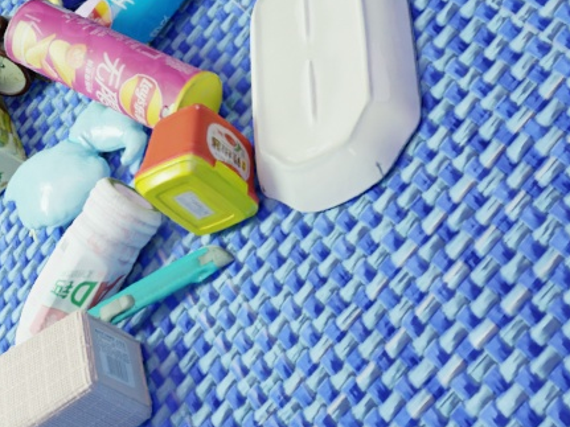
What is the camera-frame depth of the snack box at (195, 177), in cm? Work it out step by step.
Edge pixels: (197, 104), (197, 235)
Actual span across the line of sight ≈ 10.9 cm
Apparent span = 235 - 104 = 131 px
Focal length ≈ 1210 px
Distance from the camera = focal length × actual span / apparent span = 1210 × 10.9 / 131 = 100.7 cm
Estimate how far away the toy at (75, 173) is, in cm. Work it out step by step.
Edge pixels: (19, 220), (132, 119)
Actual span across the line of sight ≈ 14.6 cm
Apparent span = √((132 - 19)² + (220 - 119)²) = 152 px
Distance from the camera = focal length × actual span / apparent span = 1210 × 14.6 / 152 = 116.2 cm
